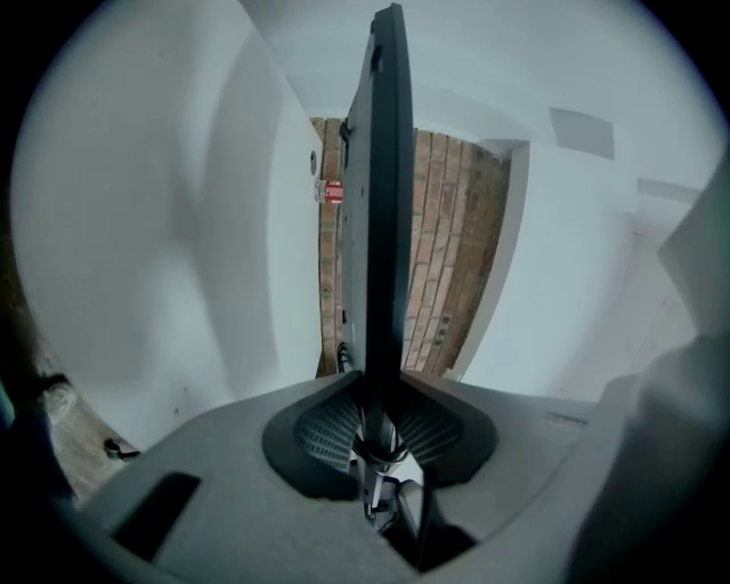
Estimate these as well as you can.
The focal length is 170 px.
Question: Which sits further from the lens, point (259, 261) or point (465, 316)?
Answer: Point (465, 316)

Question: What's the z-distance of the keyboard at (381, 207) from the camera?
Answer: 6.9cm

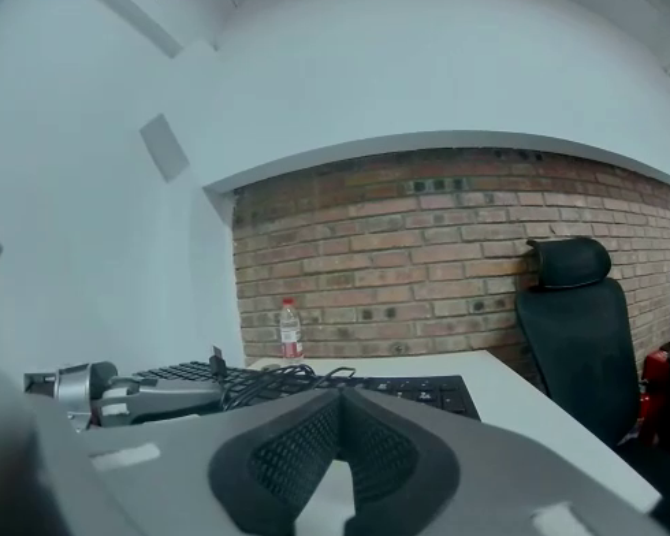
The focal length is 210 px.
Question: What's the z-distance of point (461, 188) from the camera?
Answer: 67.6cm

